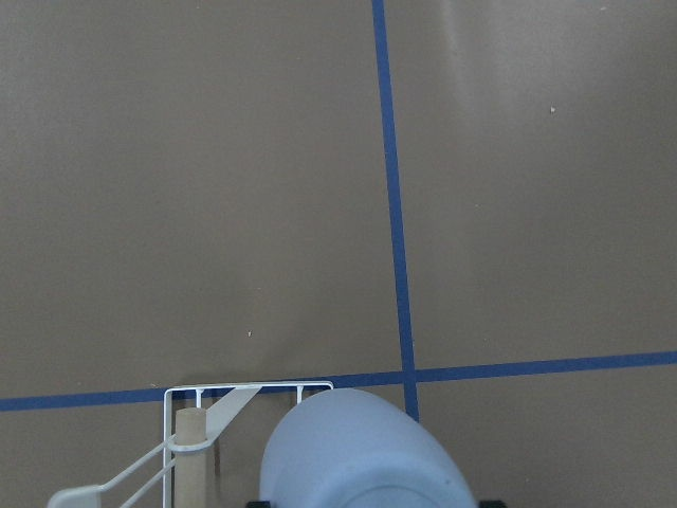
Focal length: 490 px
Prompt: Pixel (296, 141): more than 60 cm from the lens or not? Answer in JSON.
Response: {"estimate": false}

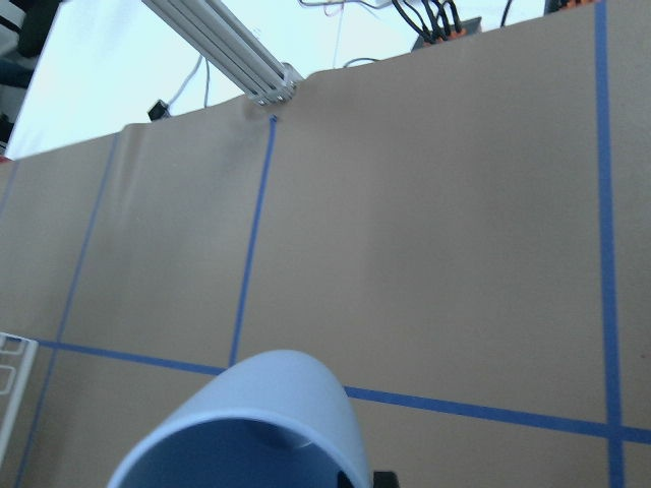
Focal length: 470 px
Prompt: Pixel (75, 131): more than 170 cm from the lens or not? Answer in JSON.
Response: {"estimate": false}

